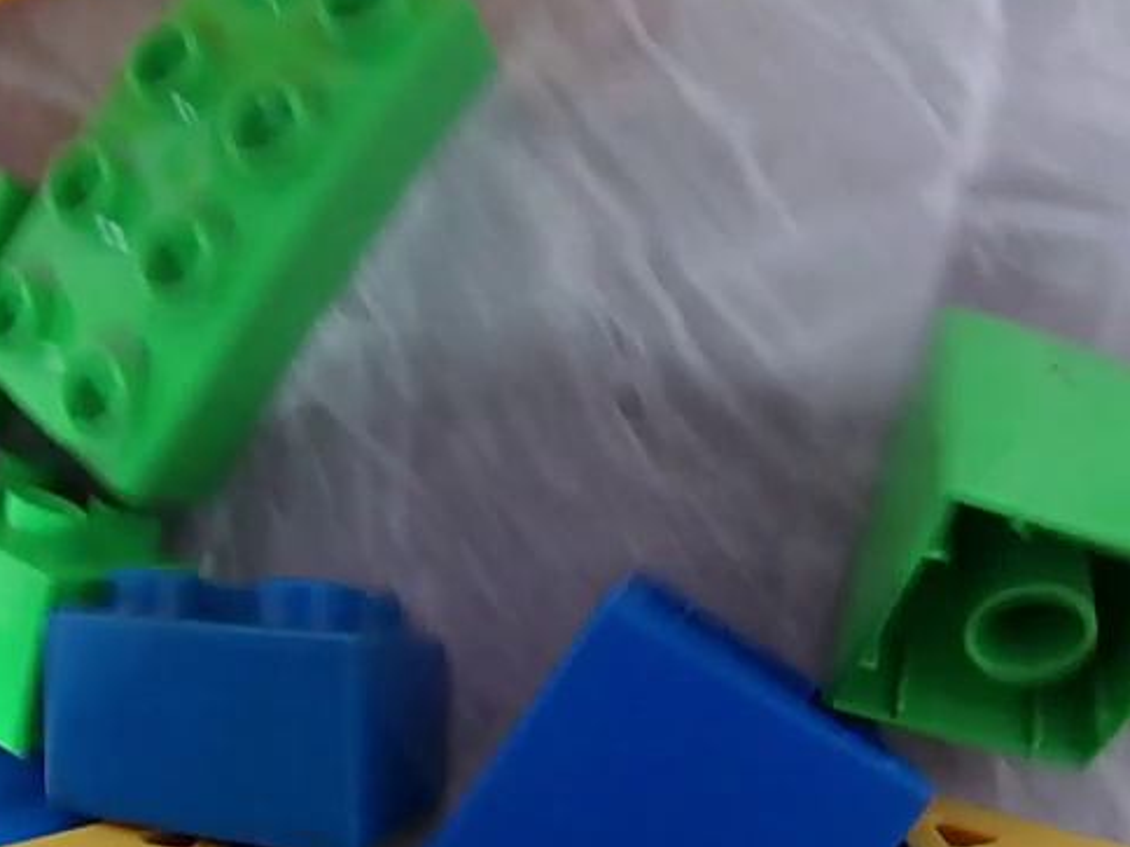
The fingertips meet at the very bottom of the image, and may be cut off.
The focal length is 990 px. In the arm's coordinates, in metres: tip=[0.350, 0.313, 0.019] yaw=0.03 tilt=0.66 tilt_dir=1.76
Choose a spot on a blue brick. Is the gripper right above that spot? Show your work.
Blue brick: pixel (652, 815)
Where the gripper would land: (582, 840)
Error right in the picture ≈ 0.007 m
Error up in the picture ≈ 0.009 m
Picture right, in the arm's axes = (cos(yaw), sin(yaw)) = (cos(0.03), sin(0.03)) = (1.000, 0.030)
Picture up, in the arm's axes = (-sin(yaw), cos(yaw)) = (-0.030, 1.000)
Move = error right × picture right + error up × picture up = 0.007 × (1.000, 0.030) + 0.009 × (-0.030, 1.000) = (0.007, 0.009) m
New position = tip + move = (0.350, 0.313) + (0.007, 0.009) = (0.357, 0.322) m
Distance to move = √(0.007² + 0.009²) = 0.011 m
Lined up (within 0.02 m)? 0.011 < 0.02, so yes
